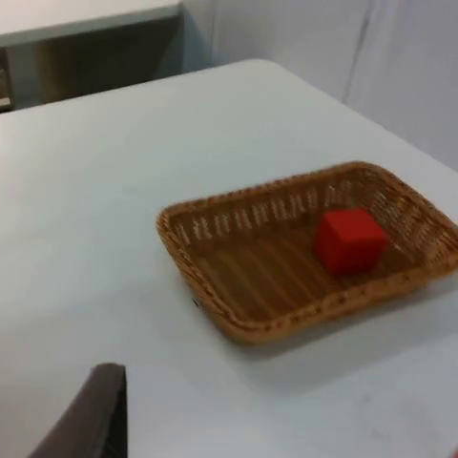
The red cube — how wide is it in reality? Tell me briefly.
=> Close to 75 millimetres.
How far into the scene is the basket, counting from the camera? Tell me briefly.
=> About 655 millimetres.
